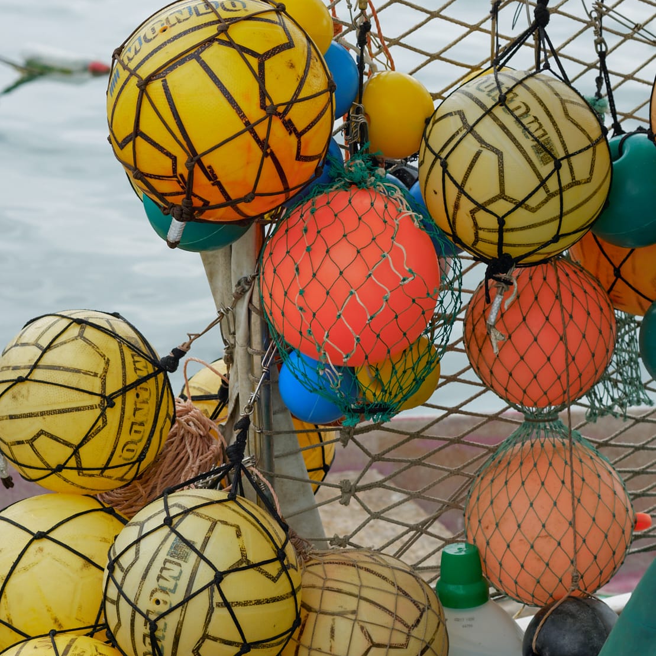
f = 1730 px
From this photo, how wide is the yellow ball with orange stain @ (x=220, y=107)? Reply in plain English.
The estimated width of the yellow ball with orange stain @ (x=220, y=107) is 0.23 meters.
Is the green net bag around orange float @ (x=356, y=298)'s width under 0.5 meters?
yes
